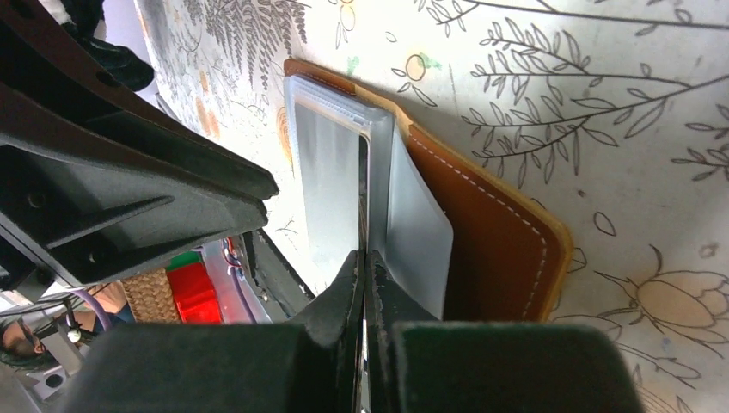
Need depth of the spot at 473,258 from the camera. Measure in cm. Maybe 11.5 centimetres.
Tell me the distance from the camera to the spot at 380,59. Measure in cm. Estimated at 12.8 centimetres.
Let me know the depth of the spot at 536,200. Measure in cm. 9.6 centimetres from the camera.
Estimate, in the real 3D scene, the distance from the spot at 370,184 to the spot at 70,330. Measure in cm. Estimated: 91.2 centimetres.
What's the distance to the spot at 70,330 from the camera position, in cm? Around 75.7 centimetres.
